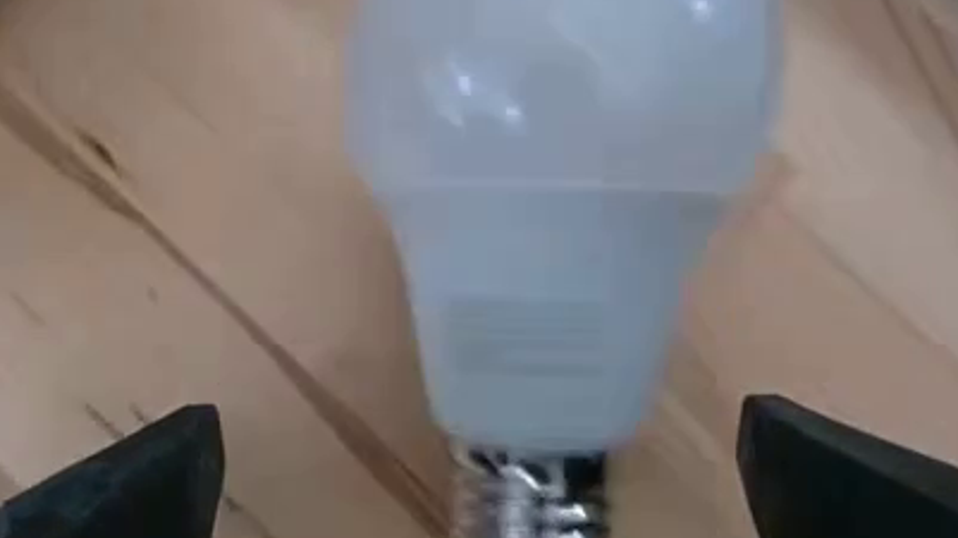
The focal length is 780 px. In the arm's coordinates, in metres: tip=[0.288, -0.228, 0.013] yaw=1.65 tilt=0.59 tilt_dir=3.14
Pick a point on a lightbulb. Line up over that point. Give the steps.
Lightbulb: pixel (555, 197)
Where the gripper would land: (484, 442)
Offset right in the image ≈ 0.006 m
Offset up in the image ≈ 0.029 m
Image right, in the arm's axes = (cos(yaw), sin(yaw)) = (cos(1.65), sin(1.65)) = (-0.079, 0.997)
Image up, in the arm's axes = (-sin(yaw), cos(yaw)) = (-0.997, -0.079)
Move = offset right × image right + offset up × image up = 0.006 × (-0.079, 0.997) + 0.029 × (-0.997, -0.079) = (-0.029, 0.004) m
Goal = tip + move = (0.288, -0.228) + (-0.029, 0.004) = (0.259, -0.224) m
Length of the move = √((-0.029)² + 0.004²) = 0.029 m
Lined up to begin with (within 0.02 m)? 0.029 ≥ 0.02, so no
